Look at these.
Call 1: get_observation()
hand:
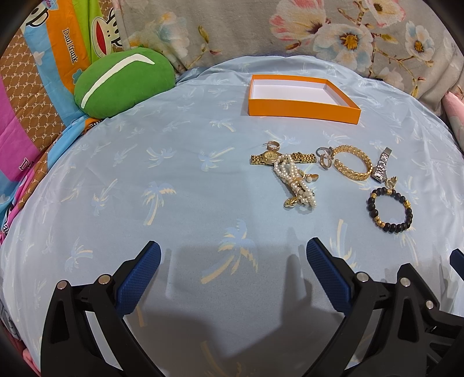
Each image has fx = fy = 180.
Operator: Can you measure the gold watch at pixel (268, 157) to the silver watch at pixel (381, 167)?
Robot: 6.0 inches
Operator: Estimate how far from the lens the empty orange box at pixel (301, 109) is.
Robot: 10.3 inches
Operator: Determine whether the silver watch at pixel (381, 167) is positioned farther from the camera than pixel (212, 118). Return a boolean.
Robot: false
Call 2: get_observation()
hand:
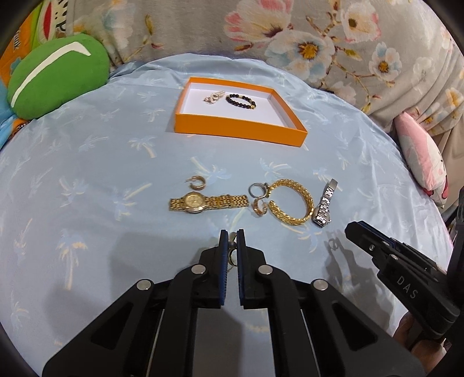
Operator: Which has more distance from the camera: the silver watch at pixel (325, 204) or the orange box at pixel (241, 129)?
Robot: the orange box
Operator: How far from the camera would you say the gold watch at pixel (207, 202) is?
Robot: 6.7 inches
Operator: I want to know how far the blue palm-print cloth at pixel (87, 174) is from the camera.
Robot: 6.3 inches
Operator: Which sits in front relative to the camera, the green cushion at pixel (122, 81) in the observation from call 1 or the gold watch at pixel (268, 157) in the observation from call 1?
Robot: the gold watch
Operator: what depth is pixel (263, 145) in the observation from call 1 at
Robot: 8.8 inches
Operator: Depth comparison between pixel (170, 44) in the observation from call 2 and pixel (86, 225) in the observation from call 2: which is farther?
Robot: pixel (170, 44) in the observation from call 2
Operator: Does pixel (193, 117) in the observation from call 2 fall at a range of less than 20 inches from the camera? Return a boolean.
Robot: true
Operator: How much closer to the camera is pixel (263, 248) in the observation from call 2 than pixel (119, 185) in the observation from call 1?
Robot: 1.8 inches
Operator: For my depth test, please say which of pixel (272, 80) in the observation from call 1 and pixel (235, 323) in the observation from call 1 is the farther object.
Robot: pixel (272, 80) in the observation from call 1
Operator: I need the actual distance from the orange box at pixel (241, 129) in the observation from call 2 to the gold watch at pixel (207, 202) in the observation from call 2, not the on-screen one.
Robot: 5.2 inches
